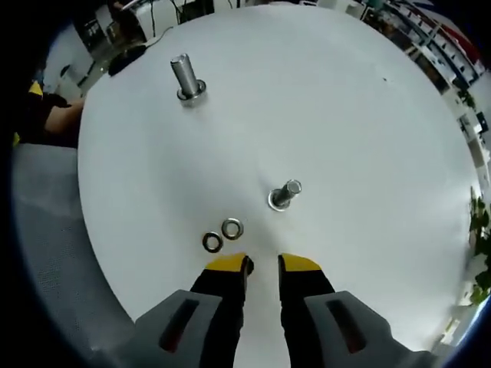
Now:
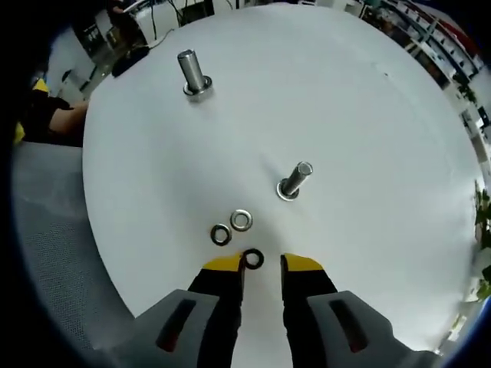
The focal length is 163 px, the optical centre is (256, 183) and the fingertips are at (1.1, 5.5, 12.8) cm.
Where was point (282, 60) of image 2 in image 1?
[280, 64]
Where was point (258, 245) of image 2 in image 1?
[249, 252]
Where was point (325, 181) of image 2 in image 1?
[318, 190]
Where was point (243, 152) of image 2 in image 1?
[236, 160]
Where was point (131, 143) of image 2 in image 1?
[126, 147]
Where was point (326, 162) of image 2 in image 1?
[319, 172]
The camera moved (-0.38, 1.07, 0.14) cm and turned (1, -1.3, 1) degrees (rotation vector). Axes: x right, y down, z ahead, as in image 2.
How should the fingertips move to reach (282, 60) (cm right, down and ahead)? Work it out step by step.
In image 1: (280, 64)
Lens distortion: too large to triangulate
Depth by eye ≈ 18.9 cm
Right of the camera ≈ 3.8 cm
Down from the camera ≈ -18.3 cm
From the fingertips = (right, down, depth) - fingertips = (3.8, -18.3, 18.9) - (1.1, 5.5, 12.8) = (2.7, -23.8, 6.1) cm
Between the fingers? no
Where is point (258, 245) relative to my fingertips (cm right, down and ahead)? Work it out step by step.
In image 1: (249, 252)
Lens distortion: too large to triangulate
Depth by eye ≈ 12.9 cm
Right of the camera ≈ 0.2 cm
Down from the camera ≈ 5.2 cm
From the fingertips = (right, down, depth) - fingertips = (0.2, 5.2, 12.9) - (1.1, 5.5, 12.8) = (-0.9, -0.3, 0.1) cm
Between the fingers? yes
